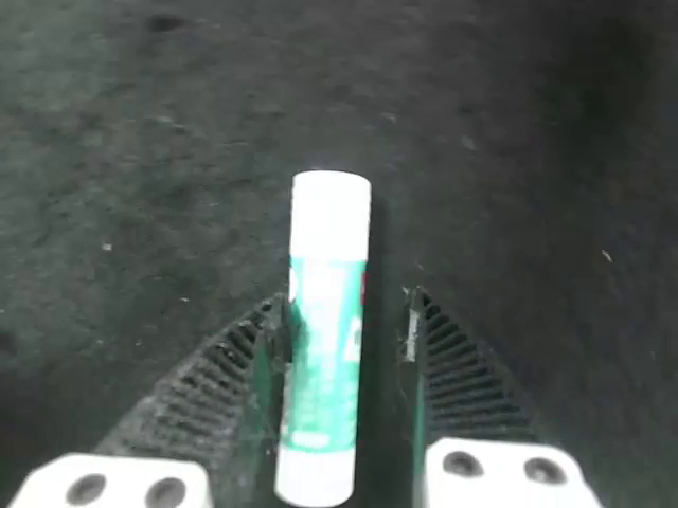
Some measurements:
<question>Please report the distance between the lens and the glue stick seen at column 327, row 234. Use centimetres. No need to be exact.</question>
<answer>roughly 13 cm</answer>
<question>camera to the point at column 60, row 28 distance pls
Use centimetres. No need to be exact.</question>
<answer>roughly 15 cm</answer>
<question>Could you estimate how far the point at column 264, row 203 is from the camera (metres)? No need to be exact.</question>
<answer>roughly 0.14 m</answer>
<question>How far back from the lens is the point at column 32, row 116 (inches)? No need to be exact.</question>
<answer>roughly 6 in</answer>
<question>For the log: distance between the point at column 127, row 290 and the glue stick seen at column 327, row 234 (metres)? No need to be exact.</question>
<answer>roughly 0.06 m</answer>
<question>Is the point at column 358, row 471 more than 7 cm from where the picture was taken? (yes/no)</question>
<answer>yes</answer>
